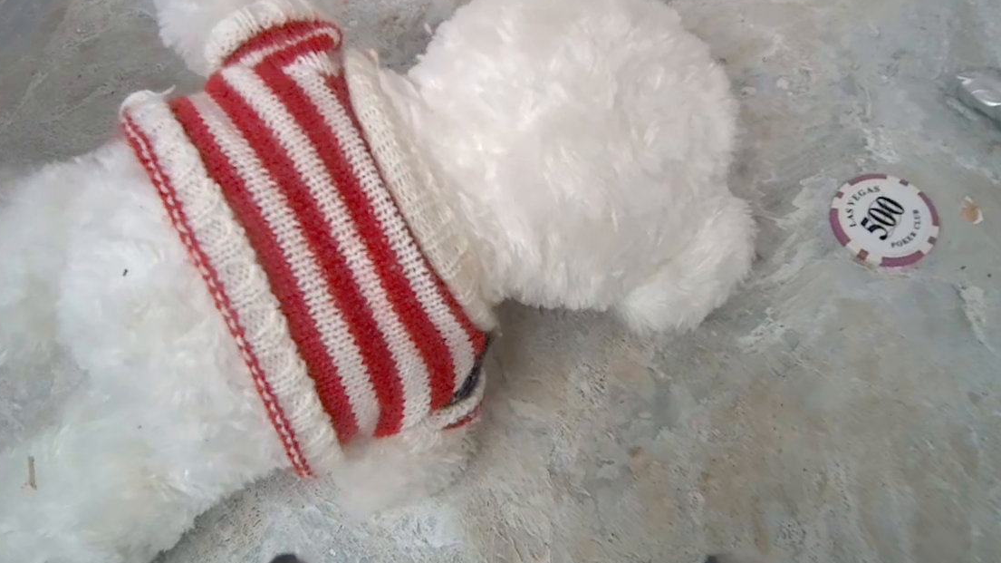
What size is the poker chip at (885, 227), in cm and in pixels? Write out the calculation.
True size ≈ 4.0 cm
Opposite edges: (885, 174), (885, 267)
Size in pixels = 267 - 174 = 93 px
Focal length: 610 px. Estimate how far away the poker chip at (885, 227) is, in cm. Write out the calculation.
Depth = focal length * true size / size in pixels = 610 * 4.0 / 93 = 26.2 cm
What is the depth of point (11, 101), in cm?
39.2
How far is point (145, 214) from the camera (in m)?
0.17
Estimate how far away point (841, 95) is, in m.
0.29
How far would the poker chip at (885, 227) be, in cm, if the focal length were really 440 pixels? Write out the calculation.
Depth = focal length * true size / size in pixels = 440 * 4.0 / 93 = 18.9 cm
